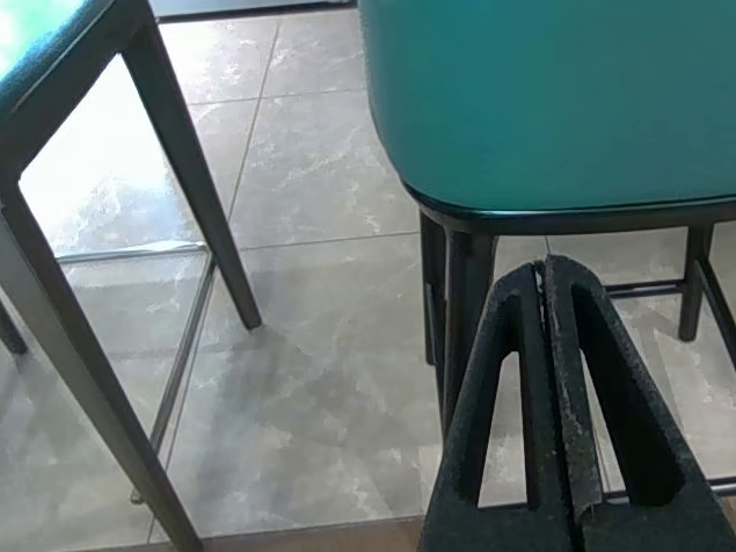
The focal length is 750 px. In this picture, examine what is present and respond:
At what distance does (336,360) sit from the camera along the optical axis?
117.0 centimetres

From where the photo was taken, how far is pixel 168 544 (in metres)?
0.976

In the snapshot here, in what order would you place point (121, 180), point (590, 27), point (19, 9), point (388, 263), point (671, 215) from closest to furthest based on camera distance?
point (590, 27), point (671, 215), point (19, 9), point (388, 263), point (121, 180)

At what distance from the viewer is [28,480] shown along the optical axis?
1092 millimetres

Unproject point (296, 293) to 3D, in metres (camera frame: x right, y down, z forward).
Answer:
(-0.117, 0.032, 1.304)

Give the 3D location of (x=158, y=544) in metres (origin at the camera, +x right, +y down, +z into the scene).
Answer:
(-0.261, 0.341, 0.979)

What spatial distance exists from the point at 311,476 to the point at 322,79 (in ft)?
3.790

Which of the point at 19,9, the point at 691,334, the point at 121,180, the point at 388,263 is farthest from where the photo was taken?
the point at 121,180

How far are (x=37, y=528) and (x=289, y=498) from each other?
32.7 cm

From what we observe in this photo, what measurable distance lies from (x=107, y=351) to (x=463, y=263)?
2.731 feet

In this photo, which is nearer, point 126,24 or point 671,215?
point 671,215

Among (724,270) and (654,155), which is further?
(724,270)

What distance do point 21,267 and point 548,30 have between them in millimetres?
493

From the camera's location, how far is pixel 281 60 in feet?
6.559

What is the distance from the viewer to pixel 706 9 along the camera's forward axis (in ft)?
1.223

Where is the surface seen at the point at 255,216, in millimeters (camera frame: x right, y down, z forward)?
(-209, -113, 1493)

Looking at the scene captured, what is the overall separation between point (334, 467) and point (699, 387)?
530 mm

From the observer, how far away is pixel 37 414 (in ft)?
3.882

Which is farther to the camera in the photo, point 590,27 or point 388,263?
point 388,263

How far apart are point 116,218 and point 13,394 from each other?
0.443 m

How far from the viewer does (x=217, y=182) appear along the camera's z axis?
159.8cm

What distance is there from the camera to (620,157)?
45.2 centimetres

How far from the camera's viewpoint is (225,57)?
2049 mm
